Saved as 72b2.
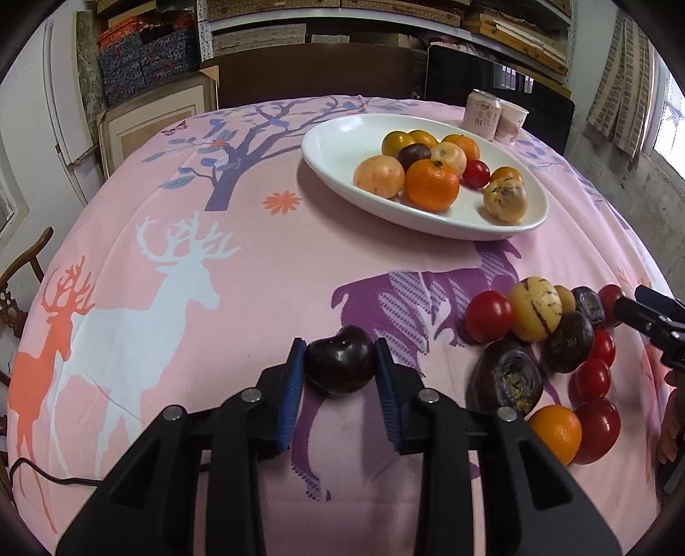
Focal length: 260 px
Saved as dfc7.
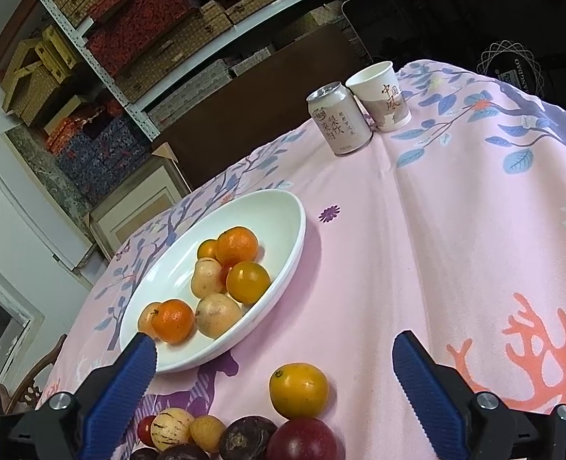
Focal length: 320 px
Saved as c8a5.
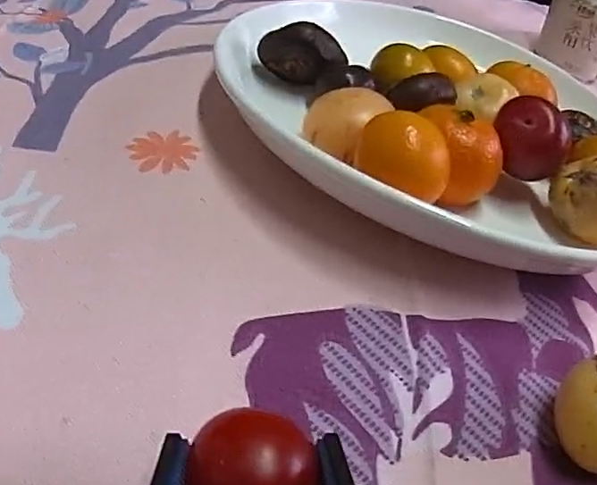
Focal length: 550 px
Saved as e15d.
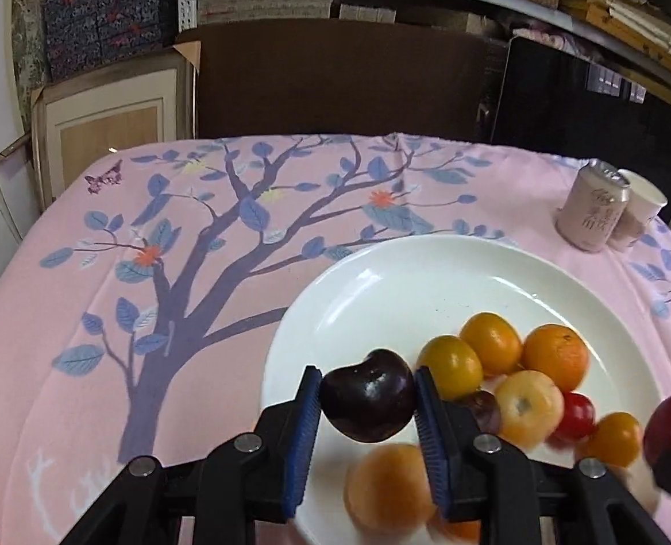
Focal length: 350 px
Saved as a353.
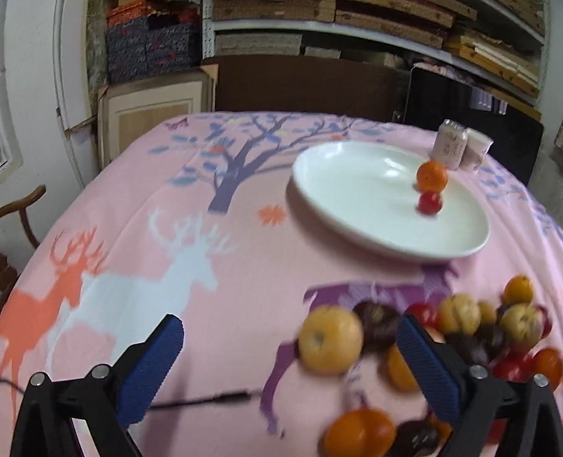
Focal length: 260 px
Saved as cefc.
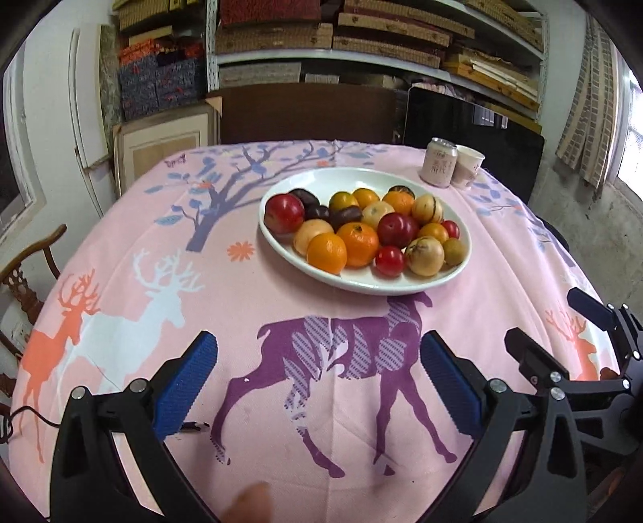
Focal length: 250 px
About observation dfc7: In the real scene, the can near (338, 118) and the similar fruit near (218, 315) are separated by 29 cm, point to point.
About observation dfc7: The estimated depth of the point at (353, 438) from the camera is 15 cm.
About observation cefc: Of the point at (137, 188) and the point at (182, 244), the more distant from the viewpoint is the point at (137, 188).
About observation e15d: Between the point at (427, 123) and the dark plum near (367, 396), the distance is 102 cm.
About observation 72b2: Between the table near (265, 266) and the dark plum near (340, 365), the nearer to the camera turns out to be the dark plum.
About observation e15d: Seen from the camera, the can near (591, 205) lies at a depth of 29 cm.
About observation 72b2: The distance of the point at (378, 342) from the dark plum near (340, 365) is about 2 cm.
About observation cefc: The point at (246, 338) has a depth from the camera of 19 cm.
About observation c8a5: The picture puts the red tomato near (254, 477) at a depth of 10 cm.
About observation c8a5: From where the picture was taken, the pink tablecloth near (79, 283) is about 18 cm away.
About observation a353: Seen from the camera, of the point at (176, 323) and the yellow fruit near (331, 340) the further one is the yellow fruit near (331, 340).
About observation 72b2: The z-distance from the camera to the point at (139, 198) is 22 cm.
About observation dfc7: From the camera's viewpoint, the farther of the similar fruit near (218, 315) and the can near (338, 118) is the can.
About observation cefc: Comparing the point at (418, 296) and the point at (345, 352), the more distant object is the point at (418, 296).
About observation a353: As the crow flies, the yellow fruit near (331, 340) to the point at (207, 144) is 40 cm.
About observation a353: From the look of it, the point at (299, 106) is 108 cm from the camera.
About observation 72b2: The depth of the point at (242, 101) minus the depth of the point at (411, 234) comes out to 65 cm.
